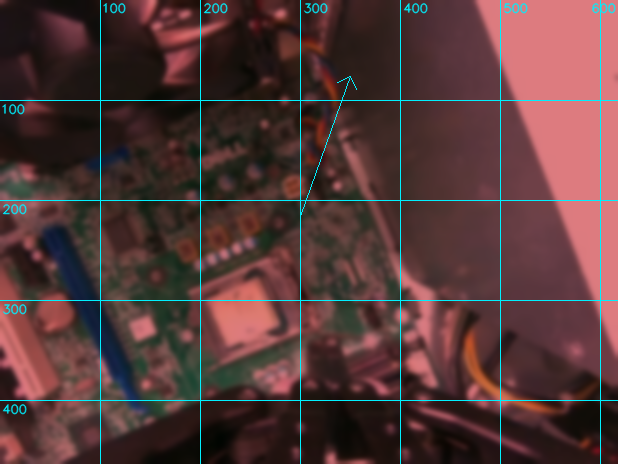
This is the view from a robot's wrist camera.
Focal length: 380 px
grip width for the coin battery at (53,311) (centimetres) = 2.2
